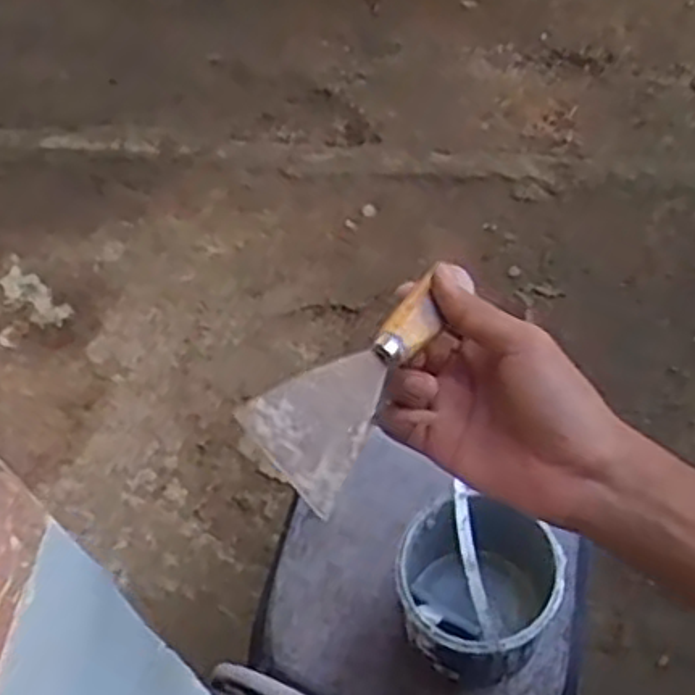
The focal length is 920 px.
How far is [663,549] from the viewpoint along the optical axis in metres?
0.446

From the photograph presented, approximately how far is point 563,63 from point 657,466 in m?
1.941

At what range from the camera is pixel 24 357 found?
1971mm

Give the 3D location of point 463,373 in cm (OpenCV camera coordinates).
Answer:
(6.2, 1.4, 49.2)

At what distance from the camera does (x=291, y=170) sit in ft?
7.241

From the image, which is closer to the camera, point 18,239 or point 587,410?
point 587,410

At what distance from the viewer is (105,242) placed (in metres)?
2.102

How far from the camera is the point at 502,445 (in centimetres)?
45.4

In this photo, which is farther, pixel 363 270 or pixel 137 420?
pixel 363 270

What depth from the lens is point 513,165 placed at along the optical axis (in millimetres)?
2157

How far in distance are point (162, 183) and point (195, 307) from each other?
1.209ft

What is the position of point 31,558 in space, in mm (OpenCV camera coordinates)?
(-113, 76, 341)

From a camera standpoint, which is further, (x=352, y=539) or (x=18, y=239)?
(x=18, y=239)

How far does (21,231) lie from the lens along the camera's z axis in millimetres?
2208

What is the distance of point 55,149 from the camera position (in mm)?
2295

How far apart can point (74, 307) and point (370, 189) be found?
71.3 cm

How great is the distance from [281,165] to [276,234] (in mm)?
213

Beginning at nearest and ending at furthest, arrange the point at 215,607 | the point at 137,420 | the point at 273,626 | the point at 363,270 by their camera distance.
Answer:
the point at 273,626 < the point at 215,607 < the point at 137,420 < the point at 363,270

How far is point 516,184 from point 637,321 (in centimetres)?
46.4

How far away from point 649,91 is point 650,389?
2.516ft

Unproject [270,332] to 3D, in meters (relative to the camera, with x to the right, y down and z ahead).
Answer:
(-0.163, -0.031, 1.967)

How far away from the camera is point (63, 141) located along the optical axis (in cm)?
233.0

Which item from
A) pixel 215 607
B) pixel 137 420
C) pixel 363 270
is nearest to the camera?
pixel 215 607
